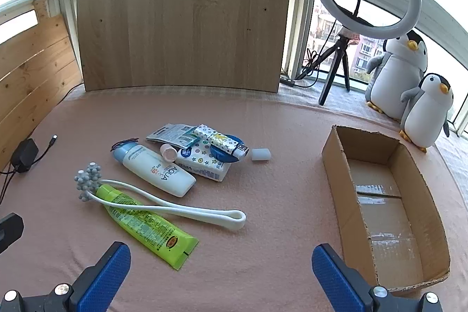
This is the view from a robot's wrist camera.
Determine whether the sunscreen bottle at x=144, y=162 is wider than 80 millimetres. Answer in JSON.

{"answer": false}

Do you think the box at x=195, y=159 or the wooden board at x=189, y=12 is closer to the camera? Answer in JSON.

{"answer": "box"}

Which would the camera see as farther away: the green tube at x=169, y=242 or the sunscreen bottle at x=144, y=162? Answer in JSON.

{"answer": "sunscreen bottle"}

